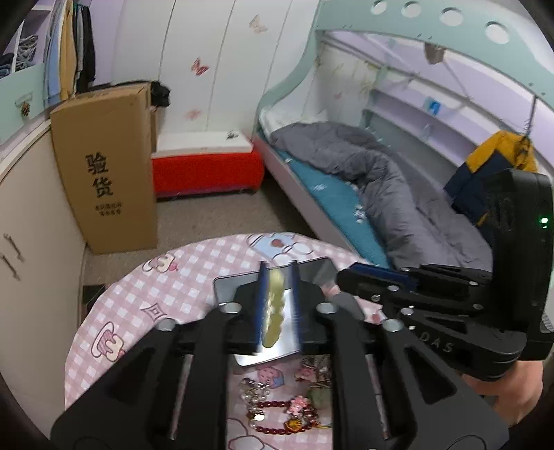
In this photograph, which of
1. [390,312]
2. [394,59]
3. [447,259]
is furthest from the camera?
[394,59]

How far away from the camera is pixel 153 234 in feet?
3.340

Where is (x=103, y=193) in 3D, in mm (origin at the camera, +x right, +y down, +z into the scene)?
(-789, -92, 717)

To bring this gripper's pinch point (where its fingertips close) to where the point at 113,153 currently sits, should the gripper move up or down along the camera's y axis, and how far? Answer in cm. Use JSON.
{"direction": "up", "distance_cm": 27.9}

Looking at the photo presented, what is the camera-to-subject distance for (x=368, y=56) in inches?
56.56

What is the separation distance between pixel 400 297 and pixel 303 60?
174.1 cm

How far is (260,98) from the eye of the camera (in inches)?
57.39

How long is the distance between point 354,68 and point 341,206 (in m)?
1.445

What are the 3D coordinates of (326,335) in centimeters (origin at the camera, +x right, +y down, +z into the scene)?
(1.7, 4.4, 6.8)

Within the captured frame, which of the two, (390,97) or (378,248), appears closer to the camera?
(378,248)

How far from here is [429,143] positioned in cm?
136.9

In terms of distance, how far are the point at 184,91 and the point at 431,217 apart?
67.60 inches

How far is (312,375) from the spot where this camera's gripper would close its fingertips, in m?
0.167

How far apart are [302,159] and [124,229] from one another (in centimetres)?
108.2

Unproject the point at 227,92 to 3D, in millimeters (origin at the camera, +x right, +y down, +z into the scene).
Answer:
(-368, -866, 1325)

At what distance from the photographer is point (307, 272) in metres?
0.247

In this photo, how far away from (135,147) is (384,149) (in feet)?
5.026

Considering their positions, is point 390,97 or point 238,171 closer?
point 238,171

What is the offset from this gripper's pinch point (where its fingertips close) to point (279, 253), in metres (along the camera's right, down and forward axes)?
(0.001, 0.026, 0.193)

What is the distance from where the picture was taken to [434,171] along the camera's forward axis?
140.2cm

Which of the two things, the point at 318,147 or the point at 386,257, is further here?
the point at 318,147

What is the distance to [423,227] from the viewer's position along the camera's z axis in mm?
726

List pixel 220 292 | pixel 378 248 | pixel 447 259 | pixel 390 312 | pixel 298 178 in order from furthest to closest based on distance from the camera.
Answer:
pixel 298 178 → pixel 378 248 → pixel 447 259 → pixel 220 292 → pixel 390 312

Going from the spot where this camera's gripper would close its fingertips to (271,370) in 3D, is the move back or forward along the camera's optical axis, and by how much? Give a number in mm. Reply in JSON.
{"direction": "forward", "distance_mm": 61}

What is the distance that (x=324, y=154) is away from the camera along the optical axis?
4.040 feet

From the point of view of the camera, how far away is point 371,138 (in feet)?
4.941

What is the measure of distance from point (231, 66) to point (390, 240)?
1.429m
